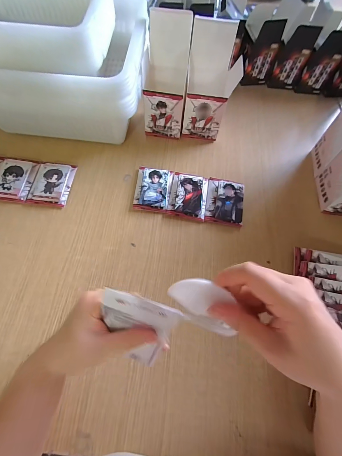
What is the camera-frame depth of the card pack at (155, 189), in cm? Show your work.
Edge pixels: (156, 169), (149, 210)
Real size parallel to the image plane ~ 8.4 cm
Size in pixels = sqrt((156 - 149)**2 + (210 - 169)**2) = 42 px
Focal length ~ 230 px
Depth = focal length * real size / size in pixels = 230 * 8.4 / 42 = 46.0 cm
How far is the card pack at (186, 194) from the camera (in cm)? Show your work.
Edge pixels: (192, 175), (184, 217)
Real size parallel to the image plane ~ 8.6 cm
Size in pixels = sqrt((192 - 184)**2 + (217 - 175)**2) = 43 px
Depth = focal length * real size / size in pixels = 230 * 8.6 / 43 = 46.0 cm
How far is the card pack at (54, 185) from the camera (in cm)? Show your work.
Edge pixels: (57, 163), (44, 204)
Real size parallel to the image plane ~ 8.4 cm
Size in pixels = sqrt((57 - 44)**2 + (204 - 163)**2) = 43 px
Depth = focal length * real size / size in pixels = 230 * 8.4 / 43 = 44.9 cm
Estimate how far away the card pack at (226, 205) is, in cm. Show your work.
Edge pixels: (227, 180), (222, 223)
Real size parallel to the image plane ~ 8.7 cm
Size in pixels = sqrt((227 - 222)**2 + (223 - 180)**2) = 43 px
Depth = focal length * real size / size in pixels = 230 * 8.7 / 43 = 46.5 cm
